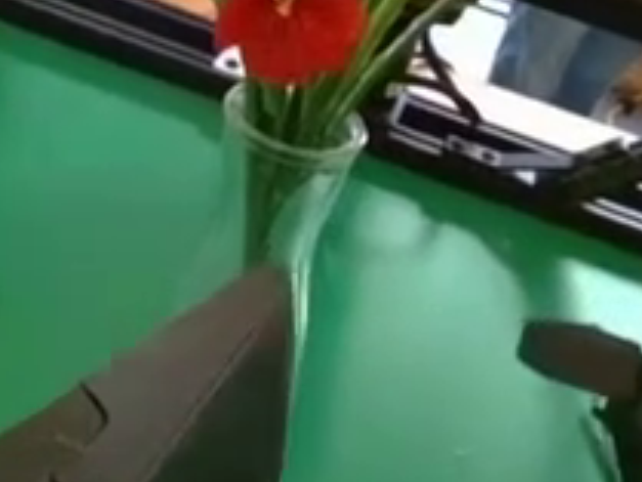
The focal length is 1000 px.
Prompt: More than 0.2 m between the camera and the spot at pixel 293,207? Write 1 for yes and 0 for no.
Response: 1

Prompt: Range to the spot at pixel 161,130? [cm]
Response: about 55.8 cm

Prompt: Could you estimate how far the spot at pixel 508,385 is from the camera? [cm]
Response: about 46.3 cm

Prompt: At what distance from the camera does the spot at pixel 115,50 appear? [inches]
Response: about 23.9 in

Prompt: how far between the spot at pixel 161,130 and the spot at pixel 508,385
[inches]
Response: about 9.3 in

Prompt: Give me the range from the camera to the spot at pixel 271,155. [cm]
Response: about 30.3 cm

